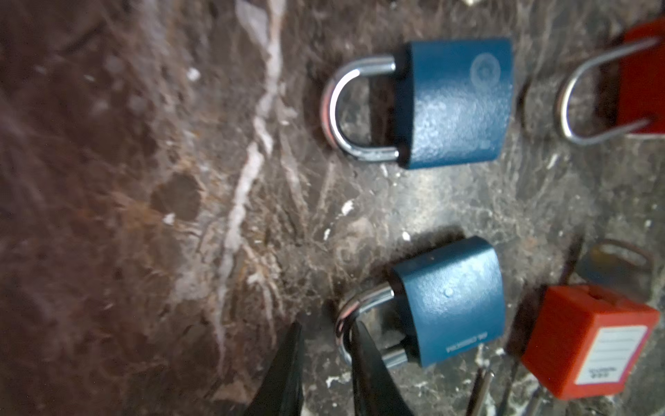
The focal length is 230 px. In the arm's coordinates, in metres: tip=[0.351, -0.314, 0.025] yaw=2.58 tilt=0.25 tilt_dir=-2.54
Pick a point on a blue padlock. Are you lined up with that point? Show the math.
Blue padlock: pixel (453, 88)
Spot straight below the gripper: (321, 319)
Gap right in the image ≈ 0.041 m
Gap up in the image ≈ 0.086 m
Image right, in the arm's axes = (cos(yaw), sin(yaw)) = (cos(2.58), sin(2.58)) = (-0.846, 0.533)
Image up, in the arm's axes = (-sin(yaw), cos(yaw)) = (-0.533, -0.846)
Move = gap right × image right + gap up × image up = 0.041 × (-0.846, 0.533) + 0.086 × (-0.533, -0.846) = (-0.081, -0.051) m
New position = tip + move = (0.351, -0.314) + (-0.081, -0.051) = (0.270, -0.365) m
Distance to move = √((-0.081)² + (-0.051)²) = 0.096 m
Lined up (within 0.02 m)? 0.096 ≥ 0.02, so no
